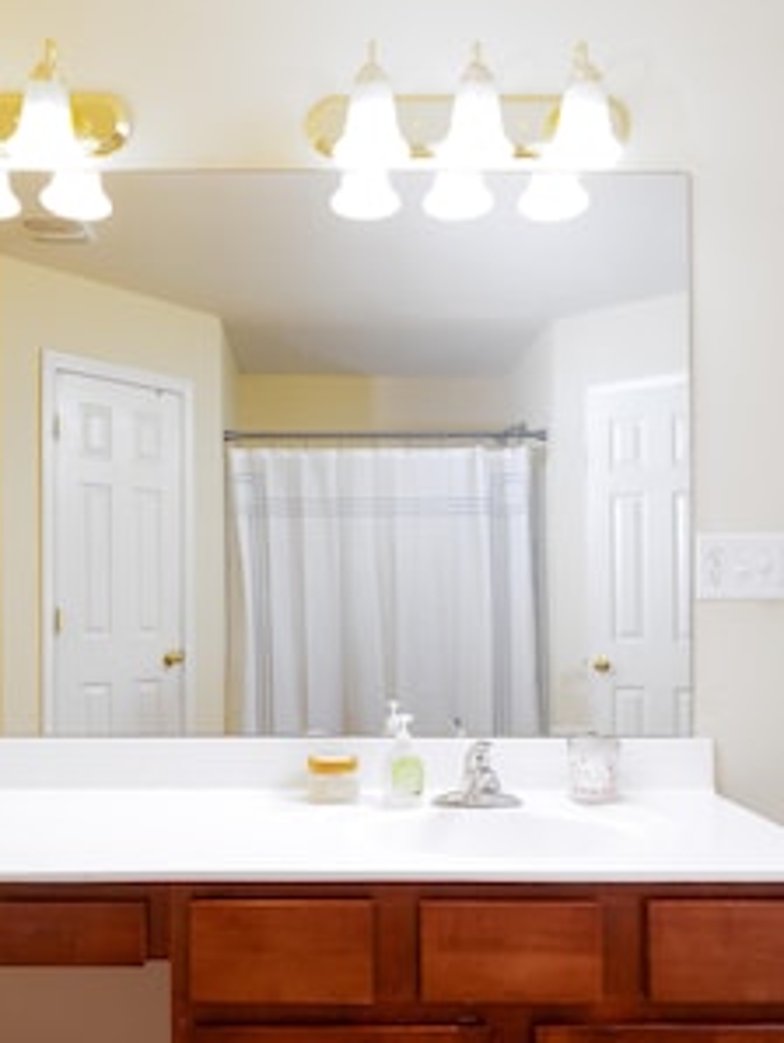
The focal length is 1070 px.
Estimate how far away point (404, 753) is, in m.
1.91
